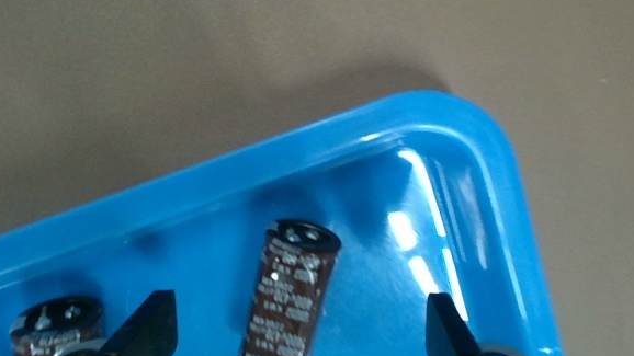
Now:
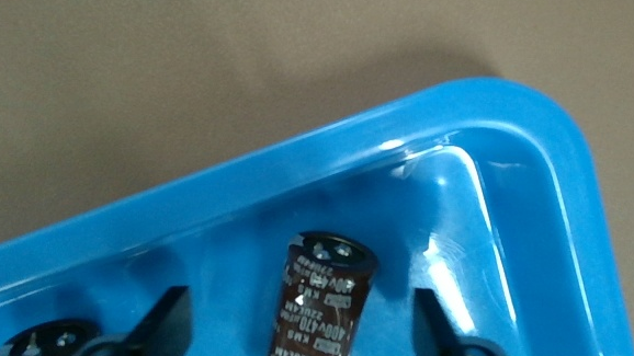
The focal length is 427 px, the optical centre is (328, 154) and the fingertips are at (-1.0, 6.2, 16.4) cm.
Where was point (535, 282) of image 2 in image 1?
[474, 260]
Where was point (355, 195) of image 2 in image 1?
[322, 187]
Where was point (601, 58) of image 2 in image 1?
[532, 72]
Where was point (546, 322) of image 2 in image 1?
[484, 294]
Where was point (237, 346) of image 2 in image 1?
[222, 317]
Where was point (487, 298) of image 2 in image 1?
[438, 276]
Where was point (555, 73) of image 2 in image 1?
[494, 85]
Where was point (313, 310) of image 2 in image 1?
[285, 283]
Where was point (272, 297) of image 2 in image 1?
[252, 271]
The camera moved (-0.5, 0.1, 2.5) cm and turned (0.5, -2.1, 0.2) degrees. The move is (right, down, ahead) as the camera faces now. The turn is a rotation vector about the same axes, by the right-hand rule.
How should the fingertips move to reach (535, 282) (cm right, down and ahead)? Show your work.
Same point in image 1: (474, 260)
Lens distortion: small
Corrected for the turn = (474, 260) rotated by (-0.5, 2.1, -0.2) degrees = (492, 265)
Shift in x = 492 − 535 = -43 px
Pixels from centre = 492 − 328 = 164 px
Depth = (focal length × move right − pixels from centre × move ahead) / shift = (427 × (-0.5) − 164 × 2.5) / (-43) = (-213.5 − 410) / (-43) = -623.5 / (-43) = 14.5 cm
Right of the camera = (x − centre x) × depth / focal length = (535 − 328) × 14.5 / 427 = 7.0 cm
Down from the camera = (y − centre y) × depth / focal length = (282 − 154) × 14.5 / 427 = 4.3 cm
Offset = (right, down, depth) − fingertips = (7.0, 4.3, 14.5) − (-1.0, 6.2, 16.4) = (8.0, -1.9, -1.9) cm
Is that point where the fingertips would close? no
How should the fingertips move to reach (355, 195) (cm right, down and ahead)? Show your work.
Same point in image 1: (322, 187)
Lens distortion: small, but the shift is too small to rely on once the turn is undone
Depth by eye ≈ 14.9 cm
Right of the camera = (x − centre x) × depth / focal length = (355 − 328) × 14.9 / 427 = 0.9 cm
Down from the camera = (y − centre y) × depth / focal length = (195 − 154) × 14.9 / 427 = 1.4 cm
Offset = (right, down, depth) − fingertips = (0.9, 1.4, 14.9) − (-1.0, 6.2, 16.4) = (1.9, -4.8, -1.5) cm
Is that point where the fingertips would close? no
